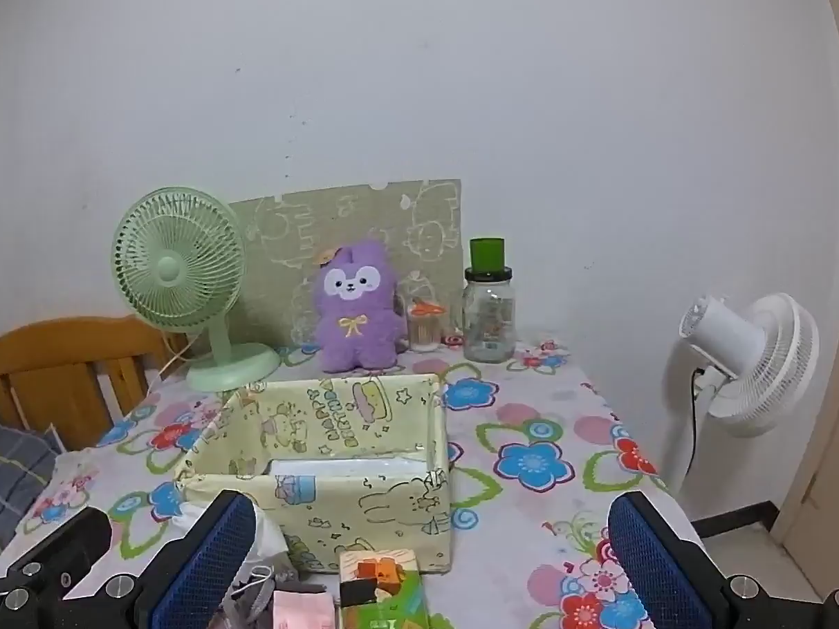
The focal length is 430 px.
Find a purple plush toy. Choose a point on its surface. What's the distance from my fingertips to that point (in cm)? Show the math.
Where the fingertips would meet: at (434, 491), depth ≈ 12.9 cm
Purple plush toy: at (359, 328), depth ≈ 63.1 cm
Forward = object depth − fingertip depth = 63.1 − 12.9 = 50.2 cm
Right of the fingertips ≈ -10.8 cm
Down from the fingertips ≈ -10.4 cm
Distance = √(forward² + right² + down²) = √(50.2² + (-10.8)² + (-10.4)²) = 52.4 cm
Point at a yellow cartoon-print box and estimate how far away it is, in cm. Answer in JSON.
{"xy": [344, 459], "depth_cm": 41.5}
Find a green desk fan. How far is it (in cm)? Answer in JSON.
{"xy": [178, 250], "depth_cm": 48.4}
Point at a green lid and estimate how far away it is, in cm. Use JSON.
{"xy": [486, 250], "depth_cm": 59.1}
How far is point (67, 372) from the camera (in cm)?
74.6
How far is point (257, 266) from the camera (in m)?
0.718
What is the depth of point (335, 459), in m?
0.415
